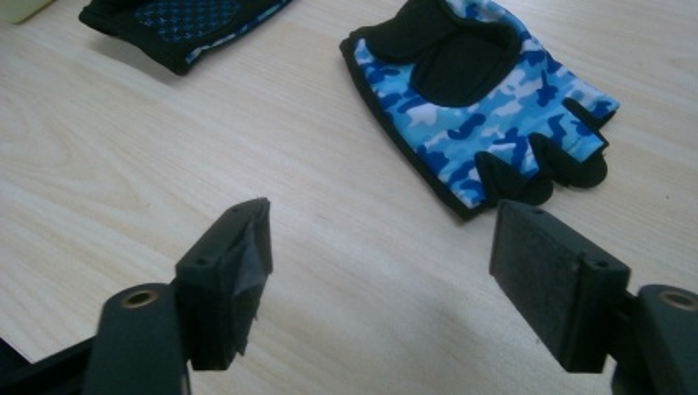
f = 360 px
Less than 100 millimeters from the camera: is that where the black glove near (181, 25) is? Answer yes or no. no
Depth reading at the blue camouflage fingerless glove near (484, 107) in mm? about 156 millimeters
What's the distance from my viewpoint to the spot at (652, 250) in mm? about 135 millimeters
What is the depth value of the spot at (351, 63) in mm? about 175 millimeters
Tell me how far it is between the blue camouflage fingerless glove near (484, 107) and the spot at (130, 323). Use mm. about 149 millimeters
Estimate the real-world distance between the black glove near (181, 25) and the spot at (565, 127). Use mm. about 194 millimeters
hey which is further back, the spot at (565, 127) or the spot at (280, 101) the spot at (280, 101)
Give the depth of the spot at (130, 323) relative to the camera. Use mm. about 57 millimeters
